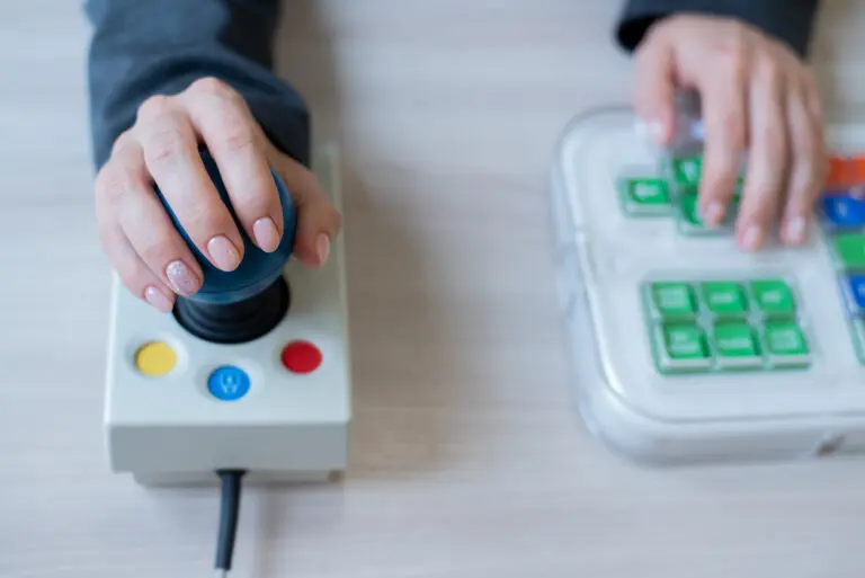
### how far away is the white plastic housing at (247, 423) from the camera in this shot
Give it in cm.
Close to 51.1cm.

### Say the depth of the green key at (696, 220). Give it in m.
It's about 0.606m away.

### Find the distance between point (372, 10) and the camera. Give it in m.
It's about 0.692m away.

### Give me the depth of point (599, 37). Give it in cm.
I'd estimate 70.2cm.

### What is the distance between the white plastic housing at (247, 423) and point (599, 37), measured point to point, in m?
Roughly 0.300m.

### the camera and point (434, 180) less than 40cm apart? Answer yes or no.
no

